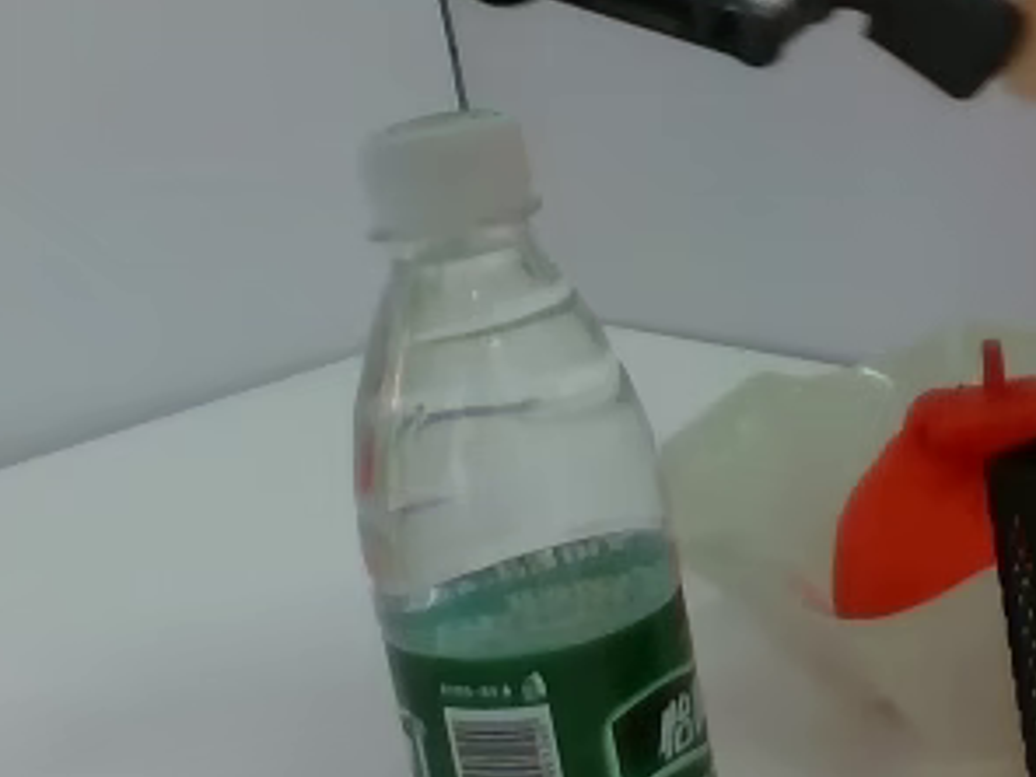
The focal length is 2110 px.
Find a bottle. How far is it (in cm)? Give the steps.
Position in the image: (505, 449)
Edge pixels: (377, 602), (669, 548)
Apparent span = sqrt((669 - 377)^2 + (602 - 548)^2) = 297 px
Real span: about 5.6 cm
Depth = focal length * real span / apparent span = 2110 * 5.6 / 297 = 39.8 cm
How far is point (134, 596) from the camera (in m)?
0.73
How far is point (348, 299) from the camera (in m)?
1.01
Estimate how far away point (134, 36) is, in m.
0.95
